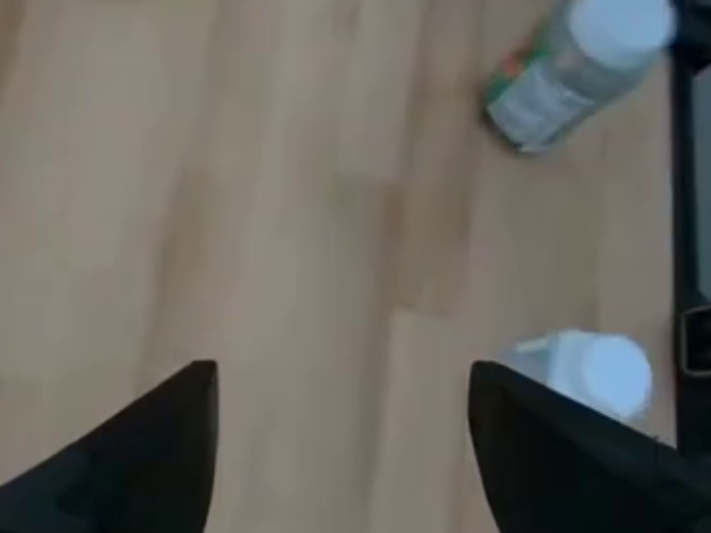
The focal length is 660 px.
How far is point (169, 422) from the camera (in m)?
0.079
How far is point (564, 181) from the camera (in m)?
0.446
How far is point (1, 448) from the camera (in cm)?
33.3
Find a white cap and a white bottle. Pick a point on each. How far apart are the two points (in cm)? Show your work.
White cap: at (622, 13), depth: about 34.0 cm
White bottle: at (592, 365), depth: about 32.3 cm
Difference in the image plane: about 18.4 cm
Depth difference = 34.0 - 32.3 = 1.7 cm
Distance = sqrt(difference in the image plane^2 + depth difference^2) = sqrt(18.4^2 + 1.7^2) = 18.5 cm
